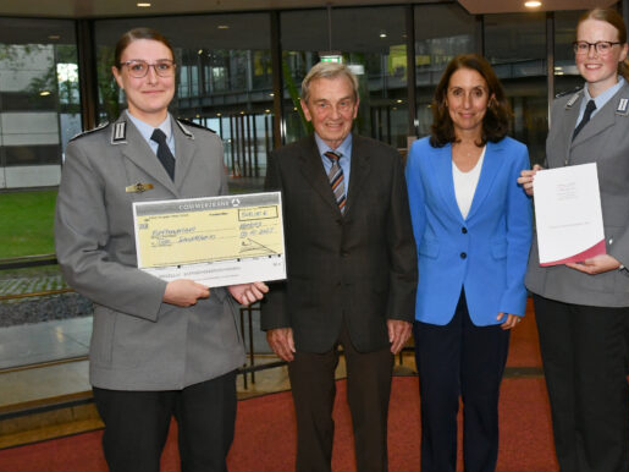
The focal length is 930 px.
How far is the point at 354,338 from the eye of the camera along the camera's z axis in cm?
315

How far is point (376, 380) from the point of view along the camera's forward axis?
3.23m

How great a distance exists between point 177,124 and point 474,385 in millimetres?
1390

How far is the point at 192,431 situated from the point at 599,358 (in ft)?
4.44

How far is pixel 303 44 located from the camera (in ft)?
38.7

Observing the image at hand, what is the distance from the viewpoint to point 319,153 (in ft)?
10.2

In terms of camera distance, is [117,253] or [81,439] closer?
[117,253]

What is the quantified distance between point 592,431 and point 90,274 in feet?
5.73

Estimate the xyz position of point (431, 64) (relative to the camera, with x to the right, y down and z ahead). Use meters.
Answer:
(1.43, -2.08, 11.29)

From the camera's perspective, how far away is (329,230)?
308cm

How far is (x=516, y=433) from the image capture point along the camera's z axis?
4511 mm

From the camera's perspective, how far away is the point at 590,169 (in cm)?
289

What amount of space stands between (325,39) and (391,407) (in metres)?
7.52

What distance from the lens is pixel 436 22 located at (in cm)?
1119

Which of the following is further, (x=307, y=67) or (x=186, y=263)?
(x=307, y=67)

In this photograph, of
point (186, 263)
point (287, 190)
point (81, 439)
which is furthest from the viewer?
point (81, 439)

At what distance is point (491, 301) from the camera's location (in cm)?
317

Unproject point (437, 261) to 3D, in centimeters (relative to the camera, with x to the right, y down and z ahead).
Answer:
(42, 9, 319)

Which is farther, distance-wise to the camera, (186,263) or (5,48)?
(5,48)

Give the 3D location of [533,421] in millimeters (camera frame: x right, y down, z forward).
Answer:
(1119, 949, 4680)

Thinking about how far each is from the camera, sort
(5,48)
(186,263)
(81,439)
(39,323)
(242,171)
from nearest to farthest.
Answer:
(186,263)
(81,439)
(39,323)
(242,171)
(5,48)

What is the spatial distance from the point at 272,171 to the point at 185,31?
929 centimetres

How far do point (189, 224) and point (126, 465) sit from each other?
677 millimetres
